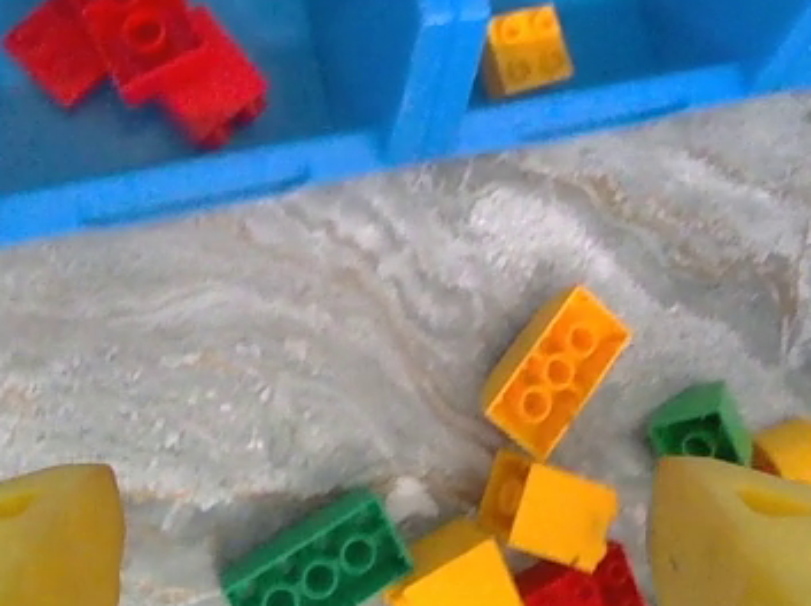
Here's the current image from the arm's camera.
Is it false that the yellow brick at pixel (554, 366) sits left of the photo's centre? yes
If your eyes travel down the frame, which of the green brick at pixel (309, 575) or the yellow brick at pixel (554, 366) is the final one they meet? the green brick
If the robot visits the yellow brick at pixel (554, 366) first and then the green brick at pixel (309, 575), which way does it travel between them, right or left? left
